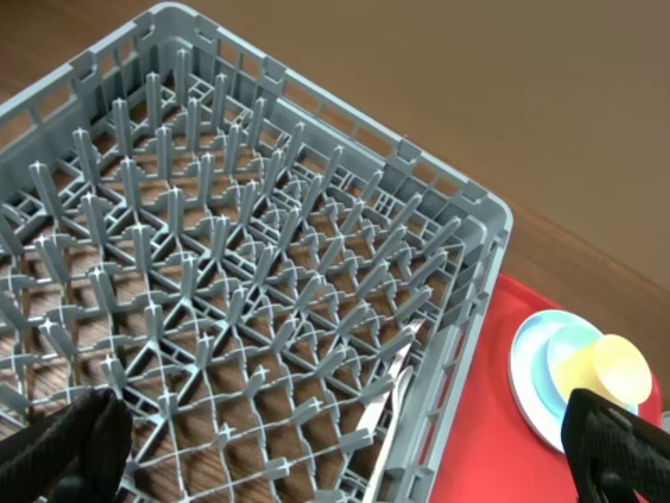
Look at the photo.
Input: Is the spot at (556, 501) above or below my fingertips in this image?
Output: Below
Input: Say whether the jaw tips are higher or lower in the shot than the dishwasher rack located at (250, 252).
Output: Lower
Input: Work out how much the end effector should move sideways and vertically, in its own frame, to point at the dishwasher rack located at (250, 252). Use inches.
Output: Left 4.4 in, down 6.1 in
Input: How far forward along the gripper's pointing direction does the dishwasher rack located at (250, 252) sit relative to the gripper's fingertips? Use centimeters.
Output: 39.1 cm
